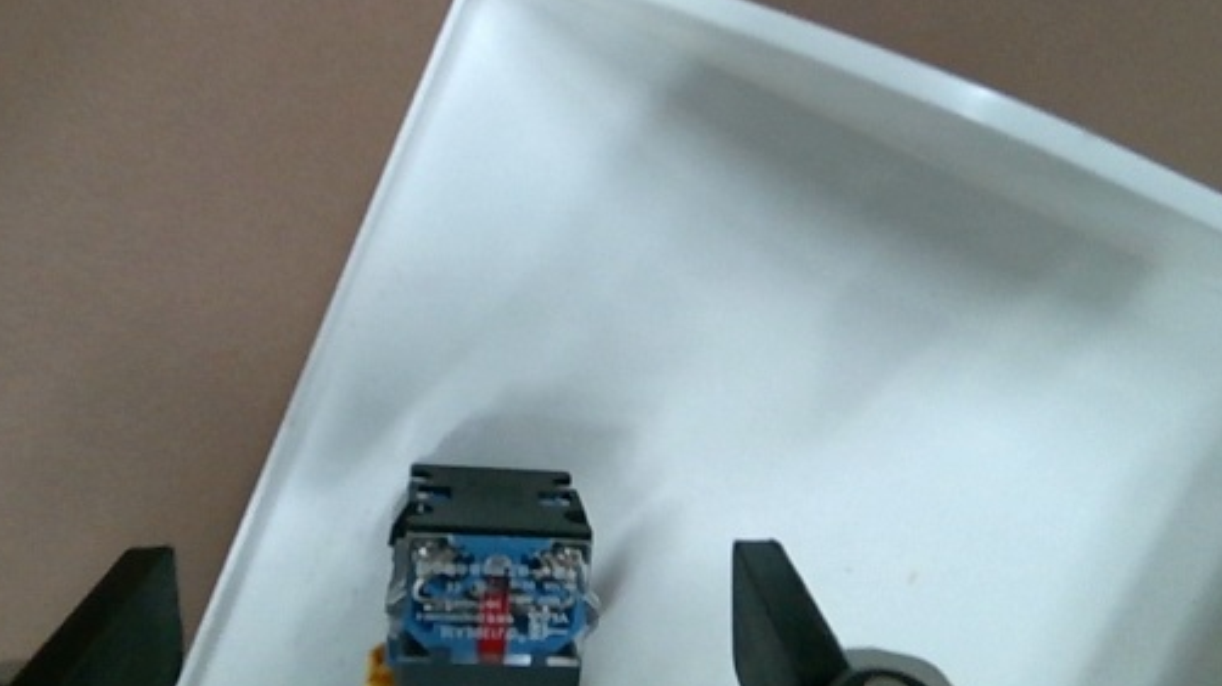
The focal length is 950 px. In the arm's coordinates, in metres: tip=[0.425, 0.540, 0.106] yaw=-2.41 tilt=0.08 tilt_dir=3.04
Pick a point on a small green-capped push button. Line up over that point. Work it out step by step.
Small green-capped push button: at (490, 619)
Where the gripper would land: (455, 560)
Offset right in the image: about 0.006 m
Offset up in the image: about -0.008 m
Image right, in the arm's axes = (cos(yaw), sin(yaw)) = (cos(-2.41), sin(-2.41)) = (-0.744, -0.668)
Image up, in the arm's axes = (-sin(yaw), cos(yaw)) = (0.668, -0.744)
Move = offset right * image right + offset up * image up = 0.006 * (-0.744, -0.668) + (-0.008) * (0.668, -0.744) = (-0.010, 0.002) m
Goal = tip + move = (0.425, 0.540) + (-0.010, 0.002) = (0.415, 0.542) m
Distance to move = sqrt((-0.010)^2 + 0.002^2) = 0.010 m
Lined up already (within 0.02 m)? 0.010 < 0.02, so yes
